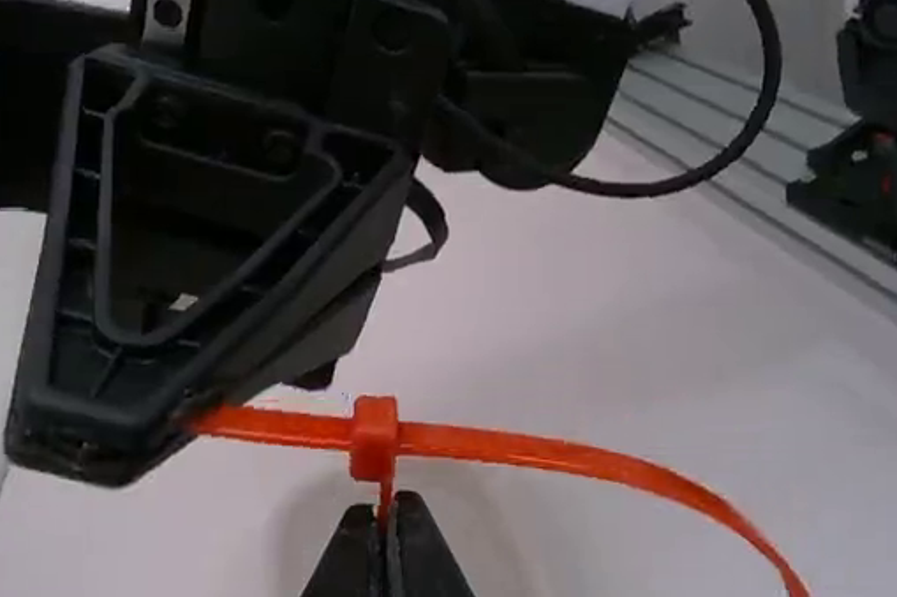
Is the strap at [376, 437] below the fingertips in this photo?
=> No.
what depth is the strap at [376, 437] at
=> The depth is 0.079 m.
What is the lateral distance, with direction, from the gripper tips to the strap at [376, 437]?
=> 0.001 m left, roughly.
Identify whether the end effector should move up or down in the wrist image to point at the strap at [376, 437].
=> It's up.
